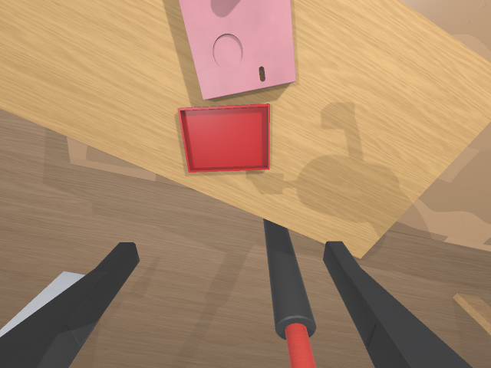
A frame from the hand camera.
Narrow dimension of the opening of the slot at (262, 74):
0.6 cm
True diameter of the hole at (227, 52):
3.3 cm
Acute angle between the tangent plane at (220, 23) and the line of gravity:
90 degrees
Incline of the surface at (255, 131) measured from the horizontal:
0 degrees
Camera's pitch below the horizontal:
66 degrees
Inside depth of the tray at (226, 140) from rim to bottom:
1.2 cm
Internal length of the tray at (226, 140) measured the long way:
11.4 cm
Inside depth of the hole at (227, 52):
0.3 cm
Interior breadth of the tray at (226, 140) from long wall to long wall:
8.4 cm
